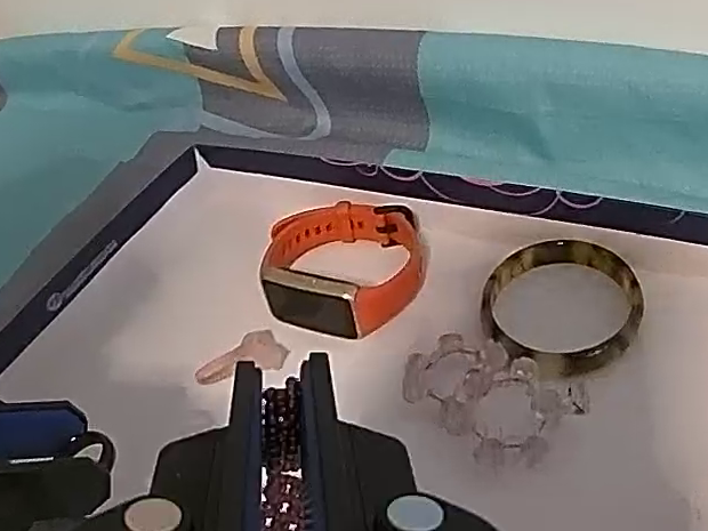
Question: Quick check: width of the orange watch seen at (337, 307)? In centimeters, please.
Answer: 6.8 centimeters

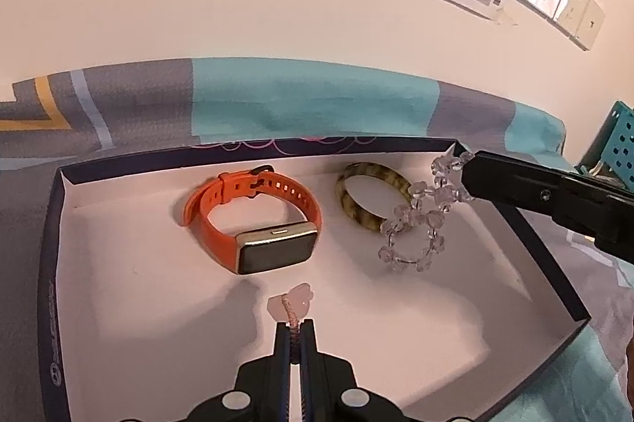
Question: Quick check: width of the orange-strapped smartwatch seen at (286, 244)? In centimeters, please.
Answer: 6.8 centimeters

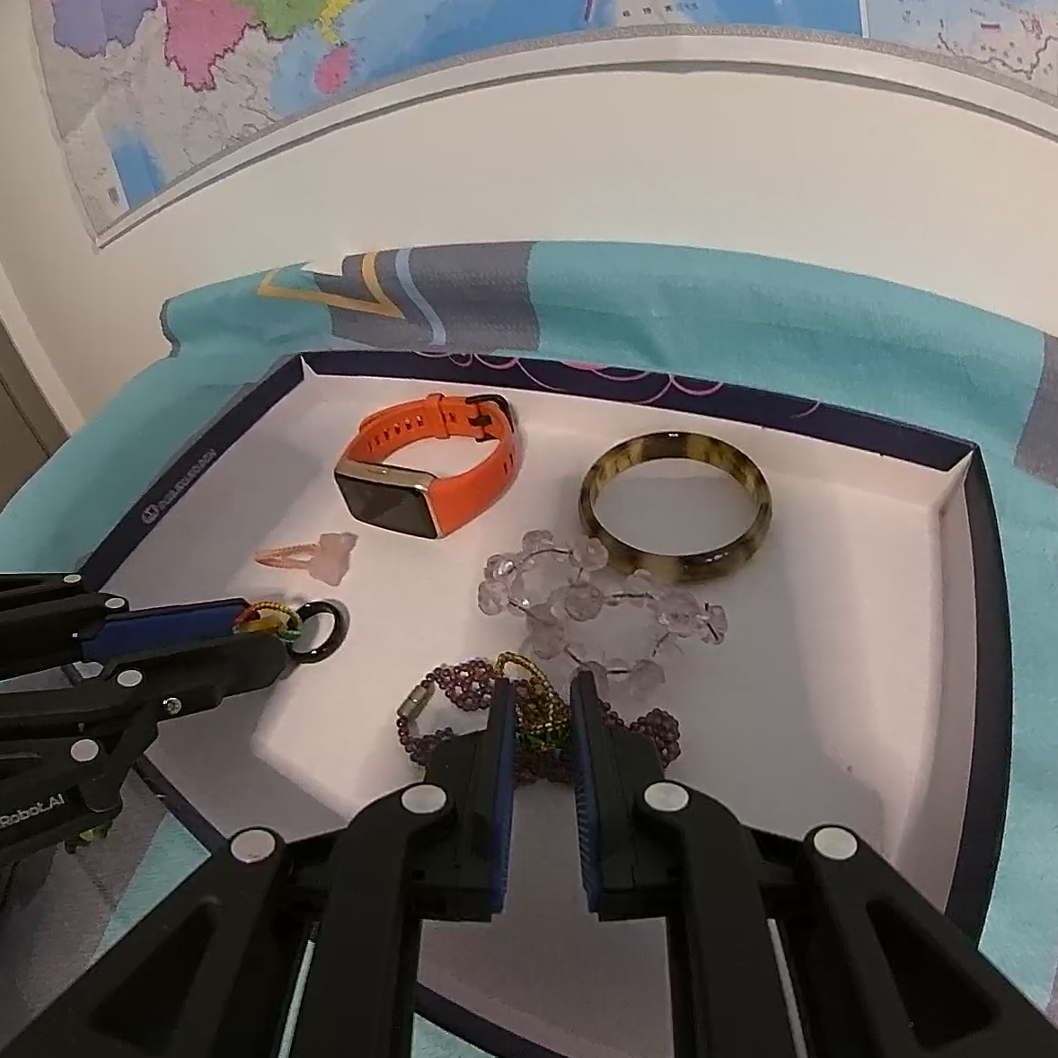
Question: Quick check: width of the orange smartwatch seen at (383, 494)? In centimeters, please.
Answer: 6.4 centimeters

